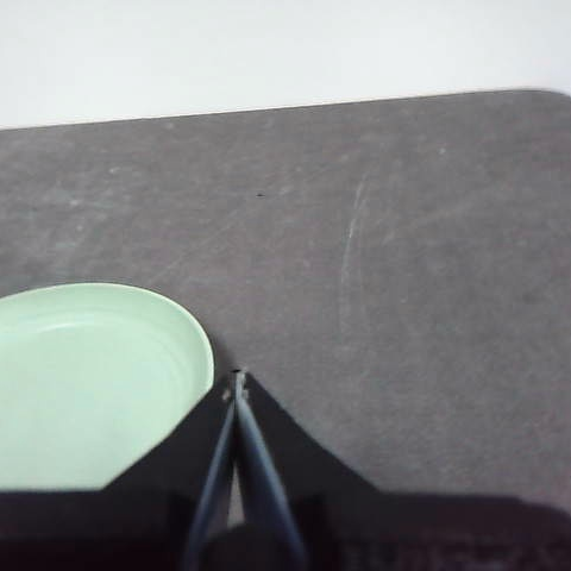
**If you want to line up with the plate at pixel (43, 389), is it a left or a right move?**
Left.

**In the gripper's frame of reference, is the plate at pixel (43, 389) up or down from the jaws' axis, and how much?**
Down by 9.7 cm.

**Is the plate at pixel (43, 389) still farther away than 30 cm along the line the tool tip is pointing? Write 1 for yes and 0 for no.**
0

